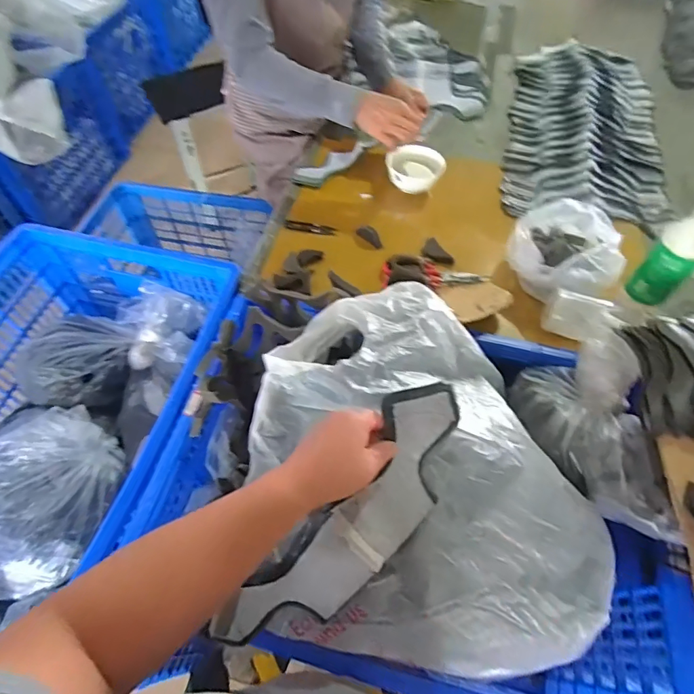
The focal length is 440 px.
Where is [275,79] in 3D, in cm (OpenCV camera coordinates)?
(-13.7, -50.5, 82.3)

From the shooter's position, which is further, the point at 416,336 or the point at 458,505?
the point at 416,336

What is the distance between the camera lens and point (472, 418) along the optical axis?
1.667 feet

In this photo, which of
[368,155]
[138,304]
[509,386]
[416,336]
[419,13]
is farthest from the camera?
[419,13]

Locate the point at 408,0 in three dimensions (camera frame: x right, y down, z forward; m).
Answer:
(0.199, -1.142, 1.448)

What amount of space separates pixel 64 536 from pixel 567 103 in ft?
4.69

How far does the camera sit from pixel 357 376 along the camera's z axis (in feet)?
1.58

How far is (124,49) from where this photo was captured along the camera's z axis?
6.354 ft

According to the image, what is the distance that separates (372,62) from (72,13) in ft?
4.26

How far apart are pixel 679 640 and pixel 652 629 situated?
0.207 feet

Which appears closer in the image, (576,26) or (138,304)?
(138,304)

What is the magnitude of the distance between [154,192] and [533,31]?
1.47 m

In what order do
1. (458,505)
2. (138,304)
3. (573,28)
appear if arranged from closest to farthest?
(458,505) < (138,304) < (573,28)

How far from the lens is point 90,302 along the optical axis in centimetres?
101.9

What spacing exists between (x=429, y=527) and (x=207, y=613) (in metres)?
0.22

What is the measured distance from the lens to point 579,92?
1139 mm

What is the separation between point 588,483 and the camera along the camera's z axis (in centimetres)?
55.3

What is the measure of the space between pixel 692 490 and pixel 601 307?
0.915 feet

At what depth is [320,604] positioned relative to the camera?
0.45 meters

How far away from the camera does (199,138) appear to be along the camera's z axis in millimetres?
1857

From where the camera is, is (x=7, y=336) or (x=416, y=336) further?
(x=7, y=336)

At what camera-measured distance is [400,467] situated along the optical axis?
1.539 feet

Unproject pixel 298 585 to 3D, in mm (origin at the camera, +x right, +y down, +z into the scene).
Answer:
(-50, 244, 457)
